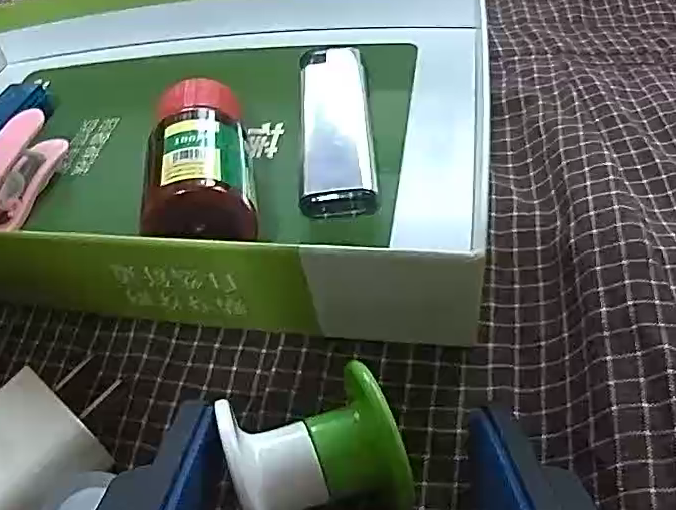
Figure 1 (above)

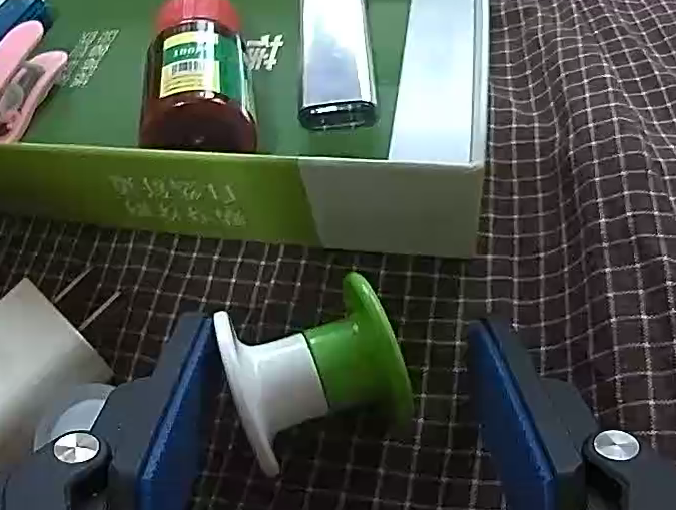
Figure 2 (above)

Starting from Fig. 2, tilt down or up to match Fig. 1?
up
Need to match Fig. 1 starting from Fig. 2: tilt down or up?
up
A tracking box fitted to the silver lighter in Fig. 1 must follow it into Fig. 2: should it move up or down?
up
